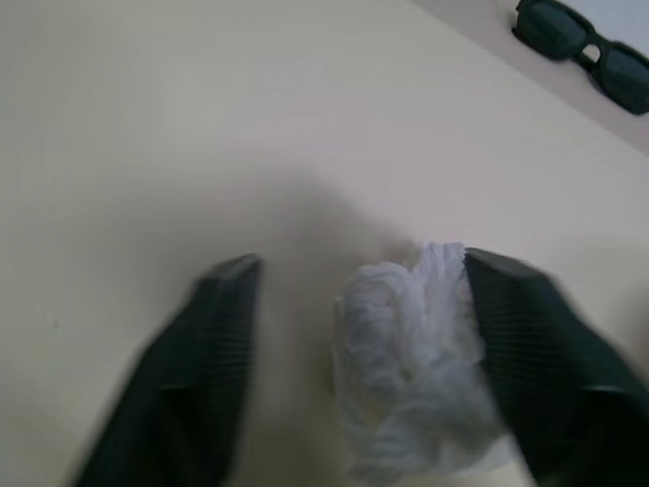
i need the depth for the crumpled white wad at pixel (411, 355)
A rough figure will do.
8 centimeters.
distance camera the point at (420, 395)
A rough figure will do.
7 centimeters.
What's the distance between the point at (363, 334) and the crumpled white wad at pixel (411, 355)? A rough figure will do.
1 centimeter.
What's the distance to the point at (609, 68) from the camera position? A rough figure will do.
30 centimeters.
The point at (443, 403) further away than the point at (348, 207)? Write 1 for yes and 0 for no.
0
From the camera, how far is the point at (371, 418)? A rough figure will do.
8 centimeters.
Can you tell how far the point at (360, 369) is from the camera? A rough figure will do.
8 centimeters.
